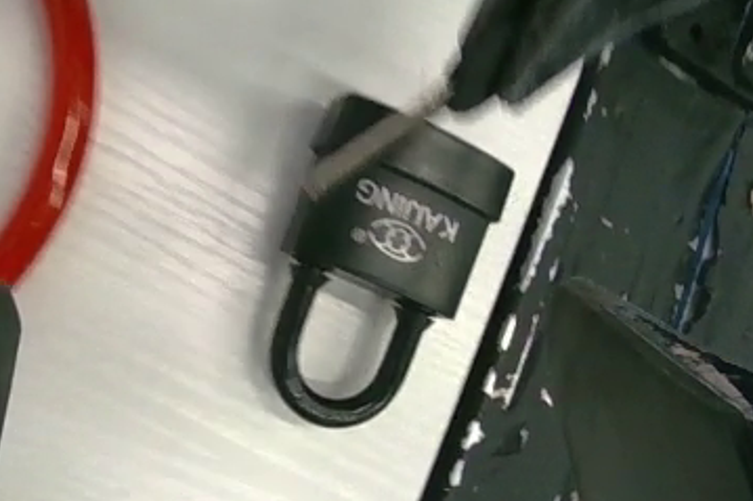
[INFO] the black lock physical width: 5.2 cm
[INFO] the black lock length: 8.8 cm
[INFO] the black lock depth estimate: 24.9 cm
